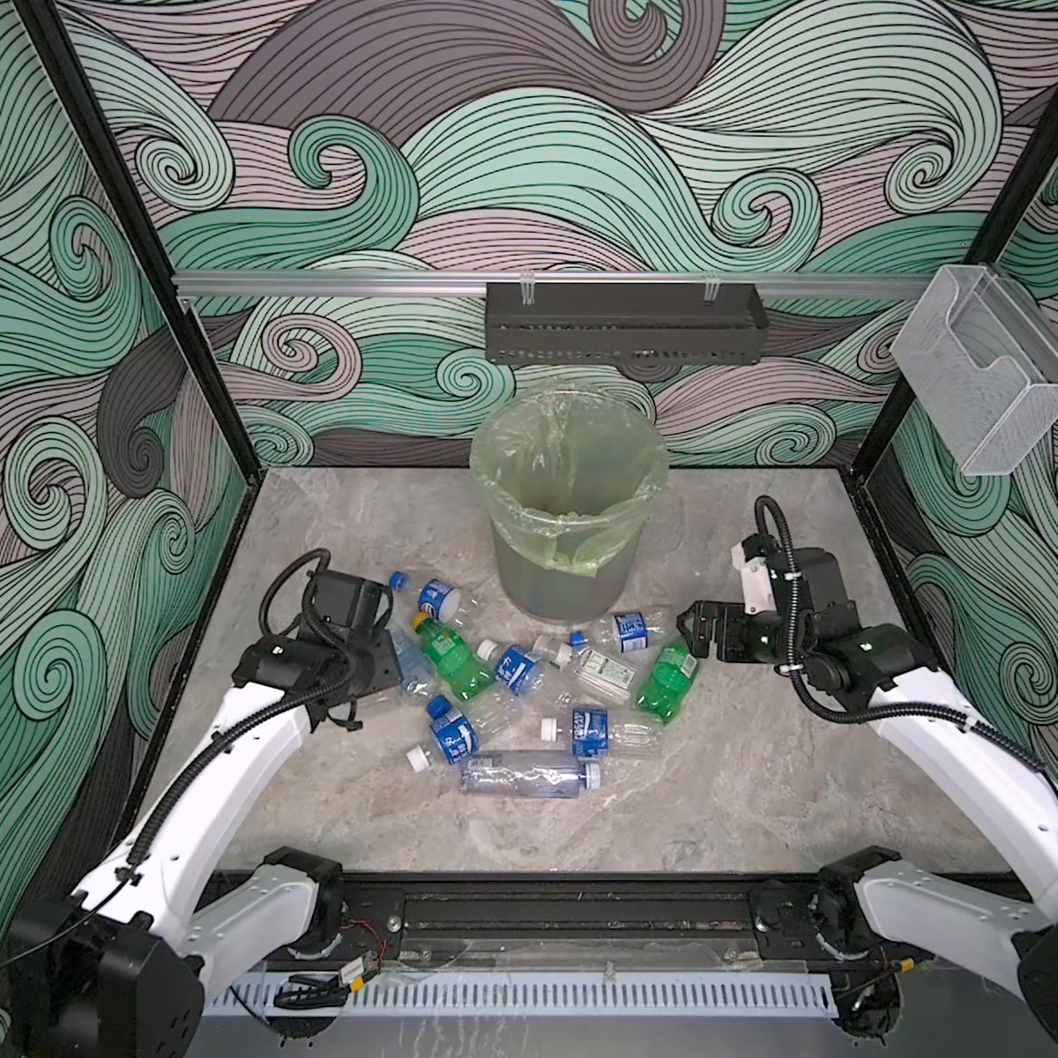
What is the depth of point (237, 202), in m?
0.897
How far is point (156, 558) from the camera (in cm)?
97.2
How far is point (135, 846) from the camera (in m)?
0.420
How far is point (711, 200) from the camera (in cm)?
88.6
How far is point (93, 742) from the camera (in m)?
0.831
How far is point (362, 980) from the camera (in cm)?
71.0
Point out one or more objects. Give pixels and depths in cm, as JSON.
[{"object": "black base rail", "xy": [415, 920], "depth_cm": 76.4}, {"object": "white slotted cable duct", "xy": [450, 992], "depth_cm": 71.1}]
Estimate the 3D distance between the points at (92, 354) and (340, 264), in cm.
35.9
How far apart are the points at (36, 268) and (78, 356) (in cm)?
10.6
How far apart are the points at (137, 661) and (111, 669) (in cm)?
5.5
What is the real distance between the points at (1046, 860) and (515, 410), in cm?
73.5
